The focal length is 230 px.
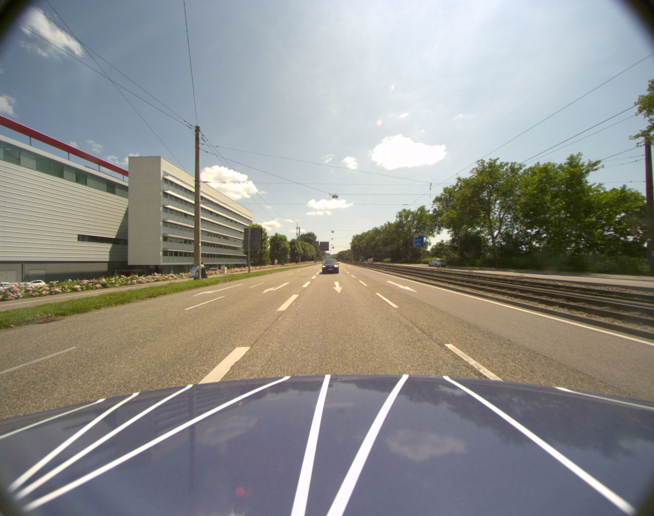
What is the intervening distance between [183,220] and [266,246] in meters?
33.6

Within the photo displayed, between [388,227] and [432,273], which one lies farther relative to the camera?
[388,227]

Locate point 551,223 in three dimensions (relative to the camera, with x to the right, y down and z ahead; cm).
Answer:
(2478, -415, 2552)

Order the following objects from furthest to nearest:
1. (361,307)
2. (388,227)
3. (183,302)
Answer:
(388,227) > (183,302) > (361,307)

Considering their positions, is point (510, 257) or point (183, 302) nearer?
point (183, 302)

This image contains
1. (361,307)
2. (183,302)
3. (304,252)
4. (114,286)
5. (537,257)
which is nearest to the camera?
(361,307)

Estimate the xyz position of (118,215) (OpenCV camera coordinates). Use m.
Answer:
(-54.44, -11.84, 59.70)

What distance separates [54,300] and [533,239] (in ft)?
157

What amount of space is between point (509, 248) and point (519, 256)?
5.34 feet

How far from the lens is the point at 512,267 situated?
30870 mm

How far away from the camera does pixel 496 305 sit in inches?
305

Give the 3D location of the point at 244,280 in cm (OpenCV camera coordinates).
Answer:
(-738, 173, 2021)

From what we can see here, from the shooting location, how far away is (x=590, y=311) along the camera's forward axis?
23.6ft

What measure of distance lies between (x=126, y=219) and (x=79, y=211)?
452 inches

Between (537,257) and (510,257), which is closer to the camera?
(537,257)

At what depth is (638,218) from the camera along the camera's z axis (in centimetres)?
2761

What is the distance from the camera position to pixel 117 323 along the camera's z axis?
6.73 meters

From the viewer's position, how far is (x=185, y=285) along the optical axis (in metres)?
14.6

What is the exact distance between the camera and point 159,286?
15036 millimetres

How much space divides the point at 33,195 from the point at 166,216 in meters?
20.4

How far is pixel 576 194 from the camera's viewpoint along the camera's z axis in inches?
895

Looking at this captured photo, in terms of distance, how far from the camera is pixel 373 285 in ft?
45.7

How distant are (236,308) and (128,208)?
250 feet
